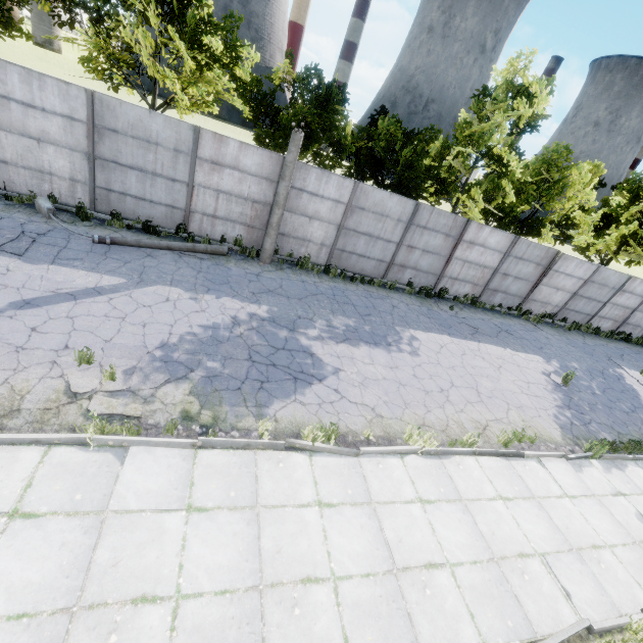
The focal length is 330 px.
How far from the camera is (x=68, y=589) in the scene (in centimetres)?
359

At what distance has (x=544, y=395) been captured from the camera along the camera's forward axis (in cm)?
1107

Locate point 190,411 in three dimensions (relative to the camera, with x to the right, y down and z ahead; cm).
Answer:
(-241, 166, 599)

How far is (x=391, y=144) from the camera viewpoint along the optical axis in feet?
48.8

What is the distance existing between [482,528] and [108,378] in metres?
7.32

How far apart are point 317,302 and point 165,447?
23.3 ft

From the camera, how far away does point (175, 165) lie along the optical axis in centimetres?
1124

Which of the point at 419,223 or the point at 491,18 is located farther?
the point at 491,18

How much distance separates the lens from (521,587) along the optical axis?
17.2ft

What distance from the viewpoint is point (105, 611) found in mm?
3541

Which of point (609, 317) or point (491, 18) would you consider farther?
point (491, 18)

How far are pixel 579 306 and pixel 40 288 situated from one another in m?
24.6

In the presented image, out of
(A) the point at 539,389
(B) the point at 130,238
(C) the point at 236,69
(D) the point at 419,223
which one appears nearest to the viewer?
(B) the point at 130,238

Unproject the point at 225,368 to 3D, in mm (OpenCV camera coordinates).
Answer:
(-2127, 1049, 7201)

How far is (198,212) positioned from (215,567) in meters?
11.3

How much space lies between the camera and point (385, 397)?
8190 mm

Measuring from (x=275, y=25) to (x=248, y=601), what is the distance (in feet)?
271

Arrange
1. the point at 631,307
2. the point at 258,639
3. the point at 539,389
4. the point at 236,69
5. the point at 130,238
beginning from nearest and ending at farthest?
the point at 258,639
the point at 130,238
the point at 539,389
the point at 236,69
the point at 631,307

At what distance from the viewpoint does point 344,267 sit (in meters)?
14.7

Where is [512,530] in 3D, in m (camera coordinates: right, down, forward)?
(3.59, 3.92, 6.12)

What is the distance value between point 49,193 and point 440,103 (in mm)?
82682

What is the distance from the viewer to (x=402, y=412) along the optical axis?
7911mm

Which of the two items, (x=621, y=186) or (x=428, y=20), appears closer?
(x=621, y=186)
